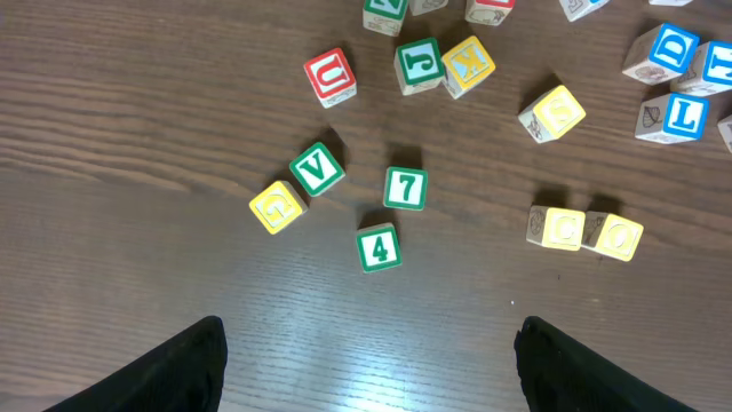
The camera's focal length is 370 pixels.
Input: From the viewpoint of someone looking back toward the camera, is the blue-edged cube @ (671, 118) right of the yellow cube @ (278, 206)?
Output: No
Input: If objects are stored in an array ordered by image column, with index 0 at the left, which gets index 0: the yellow cube @ (278, 206) or the blue-edged cube @ (671, 118)?
Output: The yellow cube
